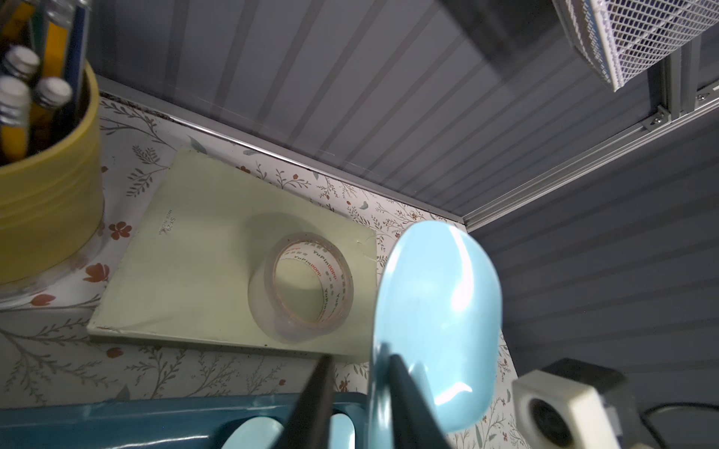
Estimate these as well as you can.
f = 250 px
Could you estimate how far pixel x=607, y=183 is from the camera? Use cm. 55.6 cm
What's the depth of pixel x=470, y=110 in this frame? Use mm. 432 mm
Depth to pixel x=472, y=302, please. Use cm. 12.9 cm
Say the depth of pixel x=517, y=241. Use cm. 67.9 cm
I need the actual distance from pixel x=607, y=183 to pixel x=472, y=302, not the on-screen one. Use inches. 26.1 in
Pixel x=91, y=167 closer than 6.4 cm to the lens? No
